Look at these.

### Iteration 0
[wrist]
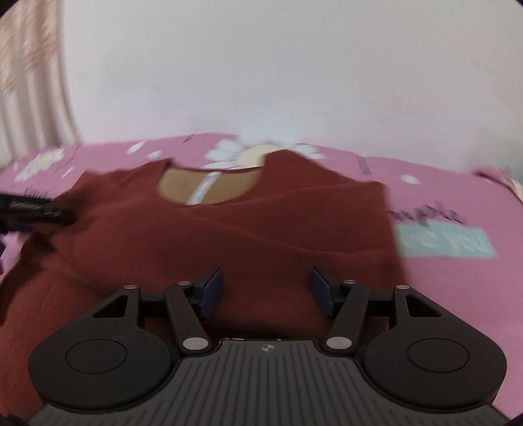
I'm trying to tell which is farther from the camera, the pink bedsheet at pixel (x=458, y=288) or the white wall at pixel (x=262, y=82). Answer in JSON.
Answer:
{"result": "white wall"}
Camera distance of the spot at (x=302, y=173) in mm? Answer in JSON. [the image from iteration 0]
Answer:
{"result_mm": 271}
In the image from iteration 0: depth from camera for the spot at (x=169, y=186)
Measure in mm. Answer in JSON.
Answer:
{"result_mm": 298}

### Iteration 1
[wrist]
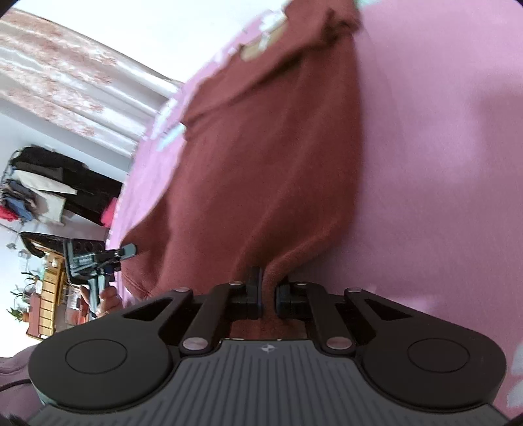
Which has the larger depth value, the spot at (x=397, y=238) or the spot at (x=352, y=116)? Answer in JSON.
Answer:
{"result": "spot at (x=352, y=116)"}
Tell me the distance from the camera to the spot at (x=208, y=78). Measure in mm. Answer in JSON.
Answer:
{"result_mm": 492}
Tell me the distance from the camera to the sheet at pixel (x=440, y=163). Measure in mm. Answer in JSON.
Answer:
{"result_mm": 126}

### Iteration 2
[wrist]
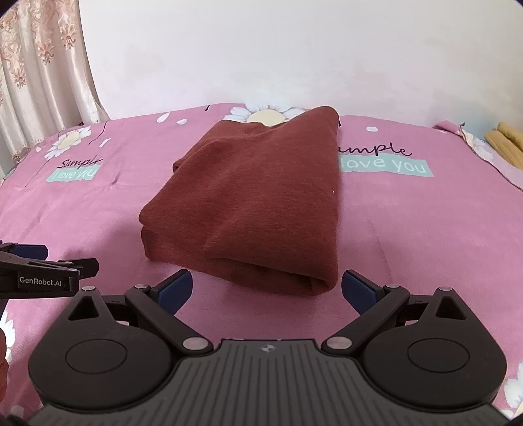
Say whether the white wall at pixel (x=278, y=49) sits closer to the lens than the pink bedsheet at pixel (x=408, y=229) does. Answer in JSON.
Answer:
{"result": false}
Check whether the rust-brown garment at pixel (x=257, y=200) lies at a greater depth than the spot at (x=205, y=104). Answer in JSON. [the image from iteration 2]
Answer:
{"result": false}
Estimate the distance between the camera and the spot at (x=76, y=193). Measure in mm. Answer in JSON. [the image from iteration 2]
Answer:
{"result_mm": 353}
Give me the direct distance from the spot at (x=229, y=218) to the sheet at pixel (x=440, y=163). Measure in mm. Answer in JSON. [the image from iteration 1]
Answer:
{"result_mm": 206}
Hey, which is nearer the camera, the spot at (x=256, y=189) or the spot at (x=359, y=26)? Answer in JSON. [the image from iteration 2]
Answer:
{"result": "spot at (x=256, y=189)"}
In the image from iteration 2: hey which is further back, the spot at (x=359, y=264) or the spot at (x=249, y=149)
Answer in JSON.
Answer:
{"result": "spot at (x=249, y=149)"}
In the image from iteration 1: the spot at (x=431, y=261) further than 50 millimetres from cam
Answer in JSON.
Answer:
{"result": true}
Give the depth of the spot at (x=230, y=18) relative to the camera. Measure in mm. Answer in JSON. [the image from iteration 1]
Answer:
{"result_mm": 476}
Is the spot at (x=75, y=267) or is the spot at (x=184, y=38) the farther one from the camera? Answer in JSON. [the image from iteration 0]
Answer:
{"result": "spot at (x=184, y=38)"}
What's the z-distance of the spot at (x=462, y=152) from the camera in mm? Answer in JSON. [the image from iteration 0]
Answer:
{"result_mm": 359}
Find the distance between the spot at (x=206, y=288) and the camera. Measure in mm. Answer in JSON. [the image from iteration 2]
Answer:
{"result_mm": 214}
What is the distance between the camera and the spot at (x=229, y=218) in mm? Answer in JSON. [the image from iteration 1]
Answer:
{"result_mm": 260}
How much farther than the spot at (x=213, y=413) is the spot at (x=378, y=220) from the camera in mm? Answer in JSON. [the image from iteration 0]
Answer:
{"result_mm": 164}
